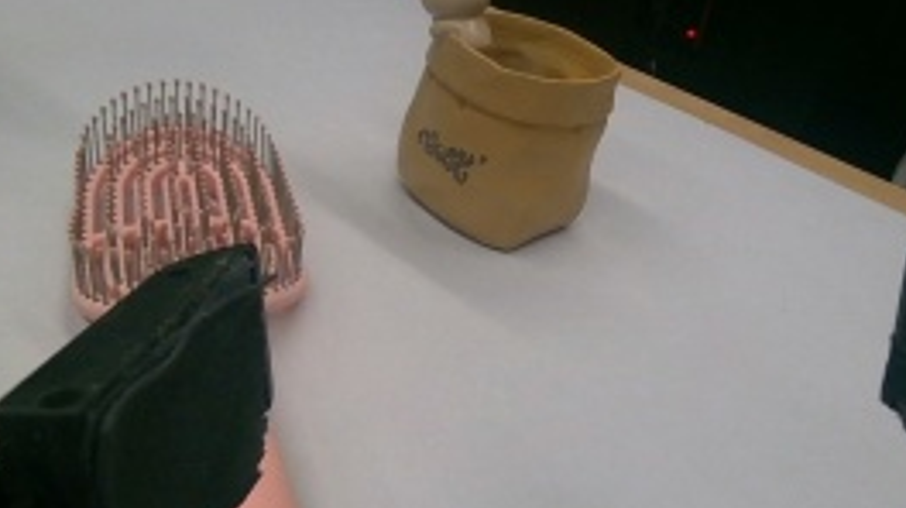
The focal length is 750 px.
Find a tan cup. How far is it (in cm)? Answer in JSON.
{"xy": [509, 104], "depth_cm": 27.5}
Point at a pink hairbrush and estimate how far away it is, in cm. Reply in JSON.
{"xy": [183, 190], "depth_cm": 25.7}
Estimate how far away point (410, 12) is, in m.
0.568
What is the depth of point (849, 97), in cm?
170.7
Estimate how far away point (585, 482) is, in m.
0.214
